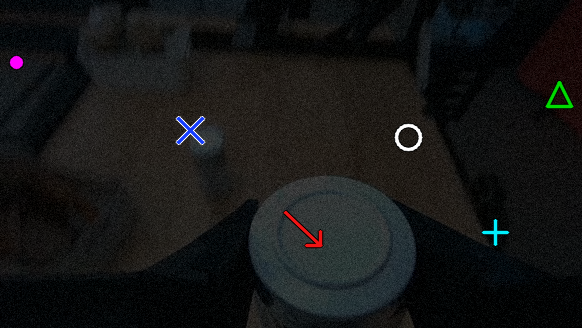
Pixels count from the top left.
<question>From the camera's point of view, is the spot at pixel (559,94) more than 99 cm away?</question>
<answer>yes</answer>
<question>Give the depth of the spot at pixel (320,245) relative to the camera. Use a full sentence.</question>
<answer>The camera's distance to the spot at pixel (320,245) comes out to 7.4 cm.</answer>
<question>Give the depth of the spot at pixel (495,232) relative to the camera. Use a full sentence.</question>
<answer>The depth at the spot at pixel (495,232) is 45.3 cm.</answer>
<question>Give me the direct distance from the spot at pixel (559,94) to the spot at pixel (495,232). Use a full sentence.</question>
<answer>Measured in 3D, the distance from the spot at pixel (559,94) to the spot at pixel (495,232) is 213.9 cm.</answer>
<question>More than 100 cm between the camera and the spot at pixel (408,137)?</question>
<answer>no</answer>
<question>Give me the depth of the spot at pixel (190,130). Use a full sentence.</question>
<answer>The camera's distance to the spot at pixel (190,130) comes out to 55.1 cm.</answer>
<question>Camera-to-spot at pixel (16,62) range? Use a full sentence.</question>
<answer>The distance from the camera to the spot at pixel (16,62) is 61.5 cm.</answer>
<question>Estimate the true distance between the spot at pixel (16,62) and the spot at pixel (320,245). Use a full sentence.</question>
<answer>From the spot at pixel (16,62) to the spot at pixel (320,245) it is 83.5 cm.</answer>
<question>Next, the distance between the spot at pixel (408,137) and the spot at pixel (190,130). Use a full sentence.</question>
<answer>distance from the spot at pixel (408,137) to the spot at pixel (190,130) is roughly 41.7 cm</answer>
